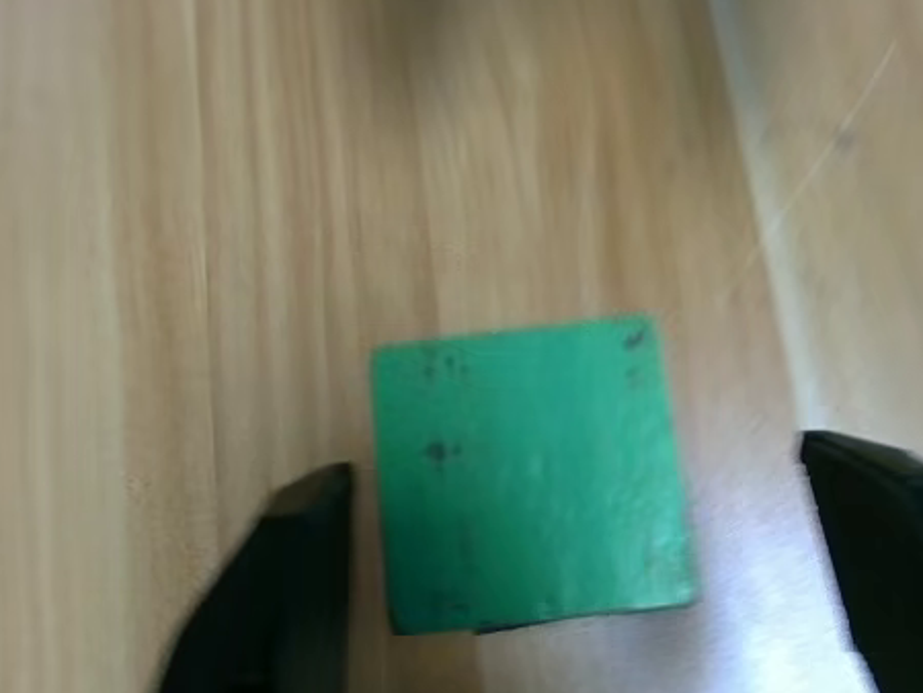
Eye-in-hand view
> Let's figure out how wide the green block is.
Roughly 4.4 centimeters.
